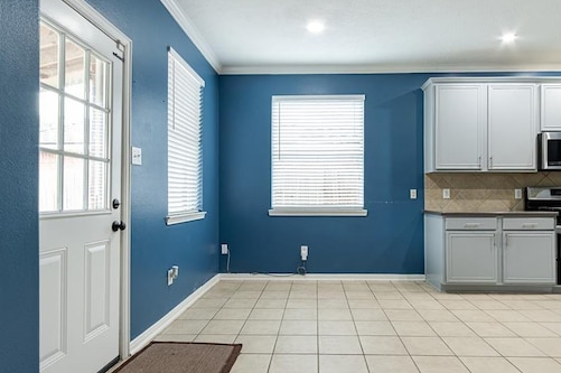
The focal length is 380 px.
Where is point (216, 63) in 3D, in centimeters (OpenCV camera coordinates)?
(-76, -149, 472)

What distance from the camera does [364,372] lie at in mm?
2233

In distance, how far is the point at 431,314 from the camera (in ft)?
11.0

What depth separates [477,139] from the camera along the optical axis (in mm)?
4292

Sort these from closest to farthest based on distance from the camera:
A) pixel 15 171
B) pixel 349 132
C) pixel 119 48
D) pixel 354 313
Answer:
1. pixel 15 171
2. pixel 119 48
3. pixel 354 313
4. pixel 349 132

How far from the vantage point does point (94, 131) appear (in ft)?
7.37

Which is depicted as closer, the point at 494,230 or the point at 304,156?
the point at 494,230

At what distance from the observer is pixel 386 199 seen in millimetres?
4727

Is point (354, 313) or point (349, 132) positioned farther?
point (349, 132)

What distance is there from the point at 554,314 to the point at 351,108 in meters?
3.06

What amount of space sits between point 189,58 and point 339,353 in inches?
117

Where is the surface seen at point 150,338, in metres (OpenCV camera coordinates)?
(-0.93, 1.10, 2.83)

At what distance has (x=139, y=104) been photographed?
2.73m

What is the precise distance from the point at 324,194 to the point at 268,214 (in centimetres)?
75

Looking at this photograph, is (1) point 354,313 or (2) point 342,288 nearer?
(1) point 354,313

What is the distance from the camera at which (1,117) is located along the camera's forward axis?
926 mm

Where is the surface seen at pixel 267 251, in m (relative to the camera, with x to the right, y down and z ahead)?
(-0.16, 0.82, 4.85)

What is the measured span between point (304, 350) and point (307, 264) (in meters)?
2.23

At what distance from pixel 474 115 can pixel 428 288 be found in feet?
6.75

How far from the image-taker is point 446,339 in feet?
8.95

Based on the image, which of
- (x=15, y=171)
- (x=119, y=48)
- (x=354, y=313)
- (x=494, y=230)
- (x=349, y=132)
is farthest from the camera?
(x=349, y=132)

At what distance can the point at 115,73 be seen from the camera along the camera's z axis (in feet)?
7.99

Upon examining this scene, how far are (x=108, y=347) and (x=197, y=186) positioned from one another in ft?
6.63
